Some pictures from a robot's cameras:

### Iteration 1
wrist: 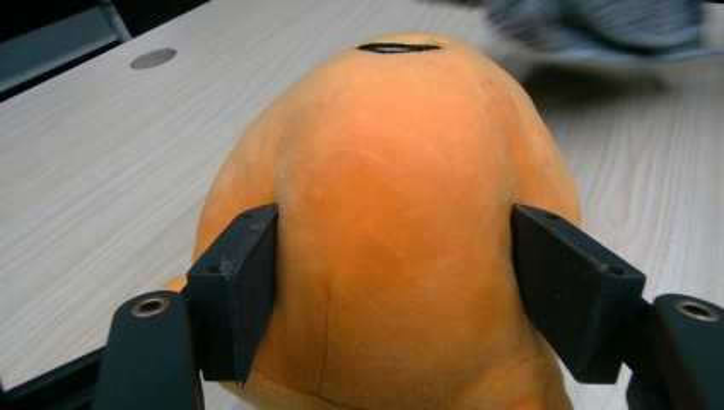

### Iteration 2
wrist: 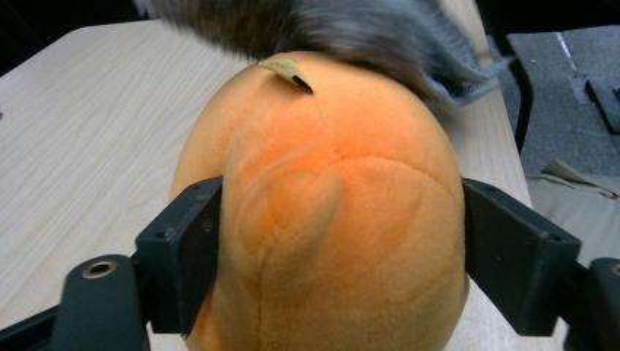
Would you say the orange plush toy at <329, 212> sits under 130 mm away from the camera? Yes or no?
Yes
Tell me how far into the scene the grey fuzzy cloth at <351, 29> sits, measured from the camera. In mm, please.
About 97 mm
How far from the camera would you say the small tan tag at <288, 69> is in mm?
About 78 mm
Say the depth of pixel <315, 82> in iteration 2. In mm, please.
About 77 mm
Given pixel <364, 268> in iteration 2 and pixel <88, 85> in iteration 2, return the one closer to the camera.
Pixel <364, 268> in iteration 2
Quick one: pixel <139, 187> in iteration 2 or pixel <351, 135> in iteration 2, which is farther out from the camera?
Pixel <139, 187> in iteration 2
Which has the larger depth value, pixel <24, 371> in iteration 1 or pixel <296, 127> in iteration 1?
Pixel <24, 371> in iteration 1
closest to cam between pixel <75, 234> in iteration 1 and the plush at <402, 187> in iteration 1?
The plush at <402, 187> in iteration 1
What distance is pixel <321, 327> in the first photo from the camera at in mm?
About 81 mm
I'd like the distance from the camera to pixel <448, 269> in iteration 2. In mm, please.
About 73 mm
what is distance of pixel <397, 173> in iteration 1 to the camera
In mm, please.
About 79 mm
